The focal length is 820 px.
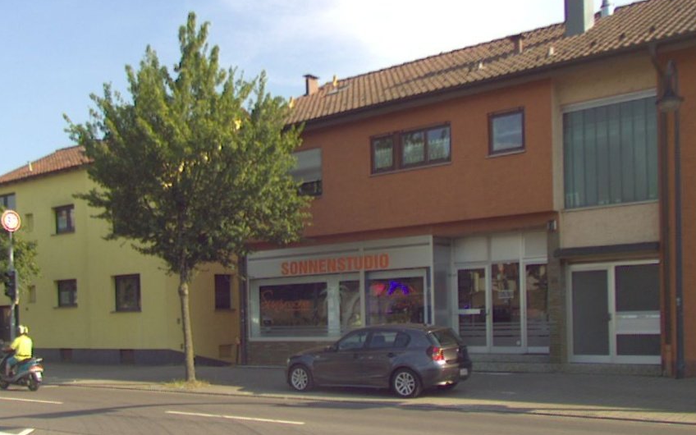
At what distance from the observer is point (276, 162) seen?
724 inches

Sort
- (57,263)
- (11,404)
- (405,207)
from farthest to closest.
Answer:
1. (57,263)
2. (405,207)
3. (11,404)

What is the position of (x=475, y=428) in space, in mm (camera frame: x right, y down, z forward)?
(1914, 3096, 12475)

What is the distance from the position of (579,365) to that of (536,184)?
4170mm

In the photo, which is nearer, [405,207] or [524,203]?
[524,203]

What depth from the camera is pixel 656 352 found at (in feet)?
61.0

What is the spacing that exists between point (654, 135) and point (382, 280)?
7.40 meters

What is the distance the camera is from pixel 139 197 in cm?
2186

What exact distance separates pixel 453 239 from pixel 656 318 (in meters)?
5.23

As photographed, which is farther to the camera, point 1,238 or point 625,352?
point 1,238

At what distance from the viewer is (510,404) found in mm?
15509

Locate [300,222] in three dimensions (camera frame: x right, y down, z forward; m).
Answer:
(-1.17, 0.12, 20.03)

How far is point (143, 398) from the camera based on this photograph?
1818 cm

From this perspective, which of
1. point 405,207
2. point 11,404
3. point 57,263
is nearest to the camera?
point 11,404

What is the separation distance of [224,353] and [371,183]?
1013cm

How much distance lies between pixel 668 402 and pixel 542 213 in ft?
18.7

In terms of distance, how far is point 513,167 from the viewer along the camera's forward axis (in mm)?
20125

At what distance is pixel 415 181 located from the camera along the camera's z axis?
2157 cm

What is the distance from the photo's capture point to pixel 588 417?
45.1 ft

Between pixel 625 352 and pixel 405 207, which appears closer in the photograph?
pixel 625 352

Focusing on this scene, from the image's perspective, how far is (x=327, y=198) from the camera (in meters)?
23.1

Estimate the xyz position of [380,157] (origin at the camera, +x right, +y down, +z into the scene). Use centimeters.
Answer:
(80, -150, 2240)

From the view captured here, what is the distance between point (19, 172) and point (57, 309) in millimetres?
7524
